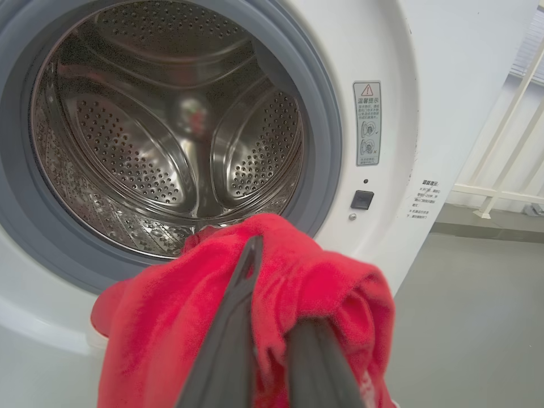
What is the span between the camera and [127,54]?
0.457 metres

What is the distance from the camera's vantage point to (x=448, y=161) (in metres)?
0.277

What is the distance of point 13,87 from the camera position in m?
0.197

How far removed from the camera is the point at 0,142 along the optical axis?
0.207m

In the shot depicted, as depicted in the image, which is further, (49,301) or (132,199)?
(132,199)

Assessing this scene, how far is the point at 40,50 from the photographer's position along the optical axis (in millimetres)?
202

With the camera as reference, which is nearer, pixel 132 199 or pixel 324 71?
pixel 324 71

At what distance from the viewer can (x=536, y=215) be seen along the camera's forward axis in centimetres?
157.2

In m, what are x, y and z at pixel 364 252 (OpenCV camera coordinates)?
(0.109, 0.058, 0.328)

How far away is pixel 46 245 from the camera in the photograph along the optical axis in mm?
256

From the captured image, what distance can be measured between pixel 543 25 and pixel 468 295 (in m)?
1.156

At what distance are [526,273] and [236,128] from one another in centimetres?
132.1

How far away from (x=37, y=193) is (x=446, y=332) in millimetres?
952

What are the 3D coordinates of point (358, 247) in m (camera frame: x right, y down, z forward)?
(0.104, 0.053, 0.332)

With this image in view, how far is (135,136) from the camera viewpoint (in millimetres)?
548

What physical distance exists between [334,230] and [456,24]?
218 mm

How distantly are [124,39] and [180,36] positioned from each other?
0.306 ft

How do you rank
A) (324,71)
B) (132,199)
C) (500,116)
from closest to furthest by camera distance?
1. (324,71)
2. (132,199)
3. (500,116)

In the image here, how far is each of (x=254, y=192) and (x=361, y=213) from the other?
33.8 cm

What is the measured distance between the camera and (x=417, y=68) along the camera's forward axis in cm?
22.4

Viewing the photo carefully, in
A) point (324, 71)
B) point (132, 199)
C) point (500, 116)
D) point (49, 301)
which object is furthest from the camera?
point (500, 116)

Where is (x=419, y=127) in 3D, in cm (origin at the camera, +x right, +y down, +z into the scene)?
(13.6, -7.0, 25.2)

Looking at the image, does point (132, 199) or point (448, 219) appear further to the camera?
point (448, 219)
